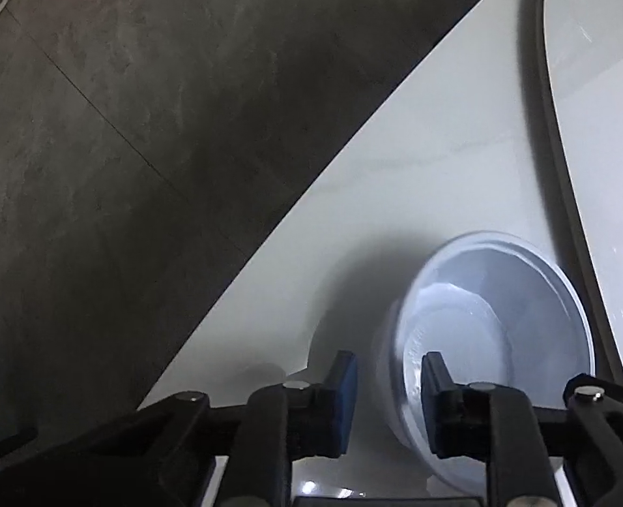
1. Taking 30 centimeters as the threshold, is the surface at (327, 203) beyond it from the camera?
No.
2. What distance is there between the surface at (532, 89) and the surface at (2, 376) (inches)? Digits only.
37.5
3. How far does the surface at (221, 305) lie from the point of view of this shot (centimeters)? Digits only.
20.6
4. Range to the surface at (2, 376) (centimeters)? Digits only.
77.8
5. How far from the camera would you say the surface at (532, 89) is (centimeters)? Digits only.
31.9
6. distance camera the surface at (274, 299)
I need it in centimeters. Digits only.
21.5
